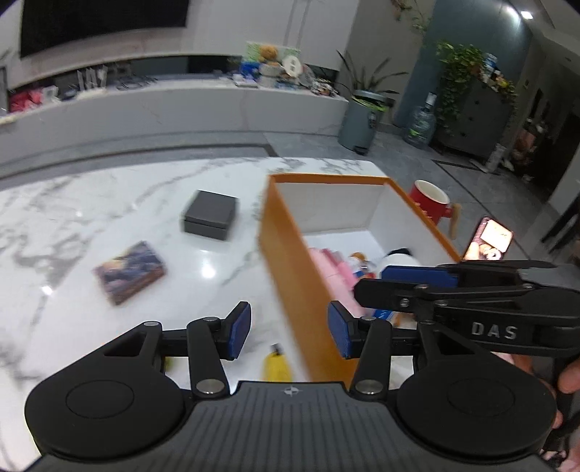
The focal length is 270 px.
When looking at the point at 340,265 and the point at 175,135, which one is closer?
the point at 340,265

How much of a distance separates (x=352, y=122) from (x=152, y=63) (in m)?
1.442

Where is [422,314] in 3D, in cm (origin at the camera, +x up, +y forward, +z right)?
(-3.9, 12.8, 6.9)

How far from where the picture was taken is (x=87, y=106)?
112.1 centimetres

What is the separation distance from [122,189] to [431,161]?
2.429 metres

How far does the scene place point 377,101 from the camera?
1.593 m

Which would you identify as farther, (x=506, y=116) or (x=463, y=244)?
(x=506, y=116)

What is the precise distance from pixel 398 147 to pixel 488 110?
1.308 metres

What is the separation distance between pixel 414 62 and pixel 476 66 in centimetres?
70.6

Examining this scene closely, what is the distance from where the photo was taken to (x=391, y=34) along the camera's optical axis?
5.239 feet

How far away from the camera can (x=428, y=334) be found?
3.24 inches

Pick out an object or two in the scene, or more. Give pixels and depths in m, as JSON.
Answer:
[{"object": "dark grey box", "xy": [211, 215], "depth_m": 0.390}, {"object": "picture-covered box", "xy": [129, 272], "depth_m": 0.297}, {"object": "lit phone", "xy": [488, 241], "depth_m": 0.344}, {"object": "red mug", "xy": [431, 202], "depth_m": 0.472}, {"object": "orange box", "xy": [290, 254], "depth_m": 0.298}]

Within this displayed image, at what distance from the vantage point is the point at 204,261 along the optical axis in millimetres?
369

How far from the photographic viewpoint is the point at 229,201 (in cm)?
42.3

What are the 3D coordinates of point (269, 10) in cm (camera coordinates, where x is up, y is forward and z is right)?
(152.3, 128.9, -14.6)

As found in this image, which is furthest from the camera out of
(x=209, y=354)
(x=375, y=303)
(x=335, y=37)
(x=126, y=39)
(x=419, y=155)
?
(x=419, y=155)

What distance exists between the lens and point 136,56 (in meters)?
1.216

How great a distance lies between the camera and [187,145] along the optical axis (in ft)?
4.703
